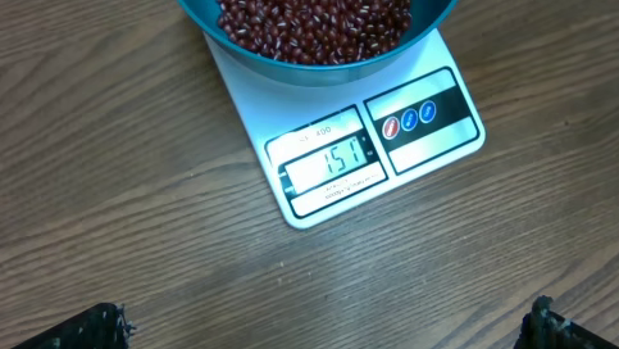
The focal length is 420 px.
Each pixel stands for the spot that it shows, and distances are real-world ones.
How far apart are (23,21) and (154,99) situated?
0.378 feet

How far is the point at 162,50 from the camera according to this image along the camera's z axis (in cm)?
31.2

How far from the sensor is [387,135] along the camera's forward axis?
0.282m

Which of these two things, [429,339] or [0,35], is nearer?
[429,339]

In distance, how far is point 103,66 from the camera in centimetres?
30.9

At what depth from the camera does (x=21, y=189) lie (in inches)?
11.42

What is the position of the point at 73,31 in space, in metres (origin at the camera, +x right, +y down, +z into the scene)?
(-0.173, -0.105, 0.314)

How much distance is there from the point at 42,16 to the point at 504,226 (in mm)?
370

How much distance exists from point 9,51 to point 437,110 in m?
0.309

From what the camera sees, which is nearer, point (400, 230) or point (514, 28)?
point (400, 230)

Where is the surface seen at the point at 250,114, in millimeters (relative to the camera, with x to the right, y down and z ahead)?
(-39, -40, 281)

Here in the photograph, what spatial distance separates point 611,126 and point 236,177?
0.285 metres

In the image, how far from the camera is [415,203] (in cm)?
29.1

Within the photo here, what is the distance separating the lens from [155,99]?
0.998ft

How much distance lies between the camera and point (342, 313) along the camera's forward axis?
0.906 feet

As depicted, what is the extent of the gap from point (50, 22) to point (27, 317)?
0.208 m

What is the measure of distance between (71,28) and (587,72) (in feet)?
1.291

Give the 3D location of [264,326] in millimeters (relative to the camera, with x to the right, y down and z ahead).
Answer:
(-29, 100, 274)

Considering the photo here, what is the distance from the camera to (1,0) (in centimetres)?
31.8

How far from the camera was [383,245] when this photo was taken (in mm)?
285

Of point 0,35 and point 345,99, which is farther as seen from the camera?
point 0,35
